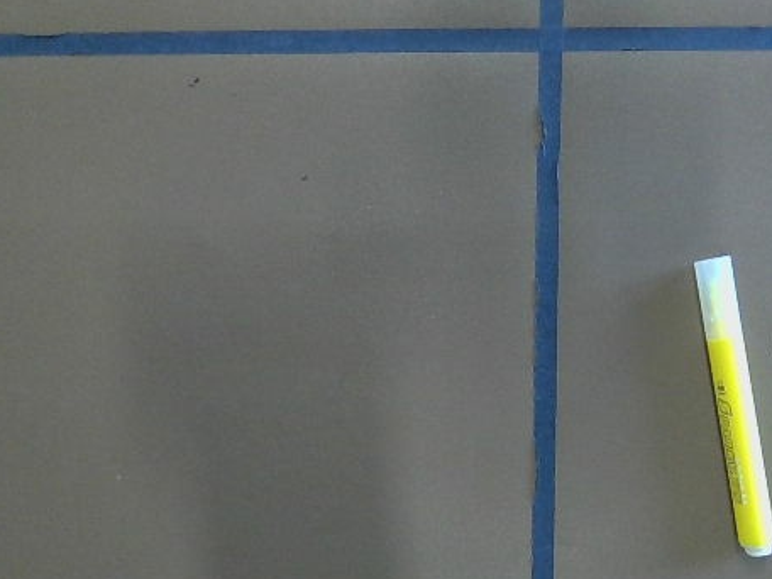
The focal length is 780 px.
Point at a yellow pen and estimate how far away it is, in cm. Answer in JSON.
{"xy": [735, 413], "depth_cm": 34.4}
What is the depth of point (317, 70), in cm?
34.9
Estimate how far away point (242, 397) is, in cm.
35.9
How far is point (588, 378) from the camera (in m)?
0.35
